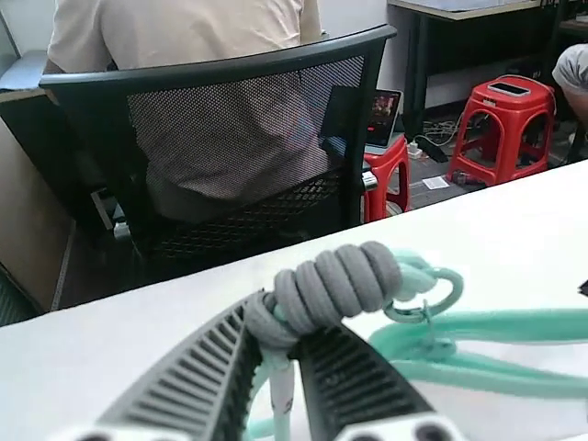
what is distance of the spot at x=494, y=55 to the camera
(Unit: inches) 98.3 in.
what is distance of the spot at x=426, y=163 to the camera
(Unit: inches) 92.4 in.
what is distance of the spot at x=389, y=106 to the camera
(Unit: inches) 60.4 in.
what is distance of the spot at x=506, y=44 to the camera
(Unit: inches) 97.6 in.
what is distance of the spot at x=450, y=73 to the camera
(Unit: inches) 98.9 in.
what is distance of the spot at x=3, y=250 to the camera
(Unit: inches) 43.3 in.
